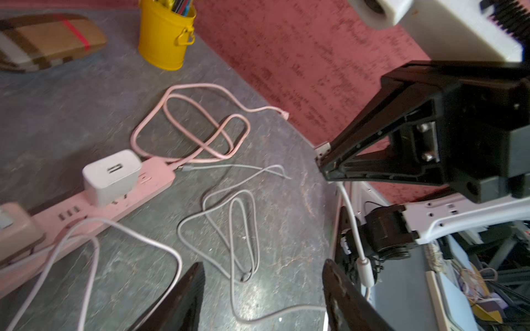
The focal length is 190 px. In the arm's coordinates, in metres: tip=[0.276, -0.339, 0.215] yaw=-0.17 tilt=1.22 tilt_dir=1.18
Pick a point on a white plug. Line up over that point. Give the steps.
White plug: at (109, 175)
Spot straight below the gripper: (178, 303)
Error right in the picture ≈ -0.109 m
Error up in the picture ≈ 0.089 m
Picture right, in the arm's axes = (cos(yaw), sin(yaw)) = (cos(-0.17), sin(-0.17)) = (0.986, -0.169)
Picture up, in the arm's axes = (-sin(yaw), cos(yaw)) = (0.169, 0.986)
Move = error right * picture right + error up * picture up = -0.109 * (0.986, -0.169) + 0.089 * (0.169, 0.986) = (-0.092, 0.106) m
New position = tip + move = (0.276, -0.339) + (-0.092, 0.106) = (0.184, -0.233) m
Length of the move = sqrt((-0.092)^2 + 0.106^2) = 0.140 m
Lined up already (within 0.02 m)? 0.140 >= 0.02, so no
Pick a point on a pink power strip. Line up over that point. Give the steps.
Pink power strip: at (74, 209)
Spot straight below the gripper: (178, 303)
Error right in the picture ≈ -0.135 m
Error up in the picture ≈ 0.072 m
Picture right, in the arm's axes = (cos(yaw), sin(yaw)) = (cos(-0.17), sin(-0.17)) = (0.986, -0.169)
Picture up, in the arm's axes = (-sin(yaw), cos(yaw)) = (0.169, 0.986)
Move = error right * picture right + error up * picture up = -0.135 * (0.986, -0.169) + 0.072 * (0.169, 0.986) = (-0.121, 0.094) m
New position = tip + move = (0.276, -0.339) + (-0.121, 0.094) = (0.155, -0.245) m
Length of the move = sqrt((-0.121)^2 + 0.094^2) = 0.153 m
Lined up already (within 0.02 m)? 0.153 >= 0.02, so no
